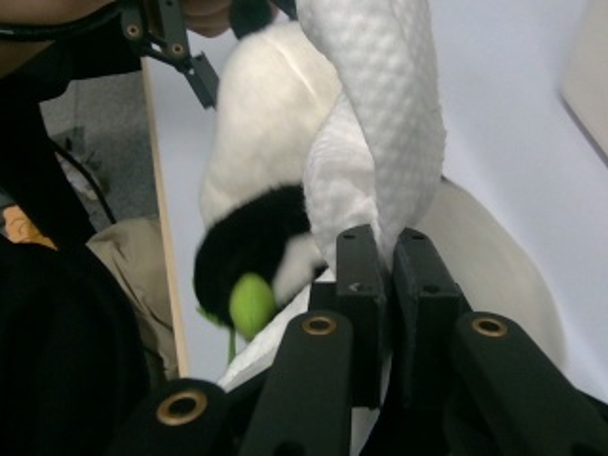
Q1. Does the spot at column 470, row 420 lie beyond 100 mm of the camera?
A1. Nope.

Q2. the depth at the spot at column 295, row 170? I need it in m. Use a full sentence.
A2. The depth of the spot at column 295, row 170 is 0.18 m.

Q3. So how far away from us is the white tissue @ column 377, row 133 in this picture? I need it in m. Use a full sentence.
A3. From the viewpoint of this photo, the white tissue @ column 377, row 133 is 0.09 m away.

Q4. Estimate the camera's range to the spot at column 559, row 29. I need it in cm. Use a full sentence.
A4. Seen from the camera, the spot at column 559, row 29 lies at a depth of 37 cm.

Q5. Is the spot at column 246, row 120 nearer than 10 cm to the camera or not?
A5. Nope.

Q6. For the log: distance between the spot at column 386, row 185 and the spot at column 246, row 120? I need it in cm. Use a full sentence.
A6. distance from the spot at column 386, row 185 to the spot at column 246, row 120 is roughly 10 cm

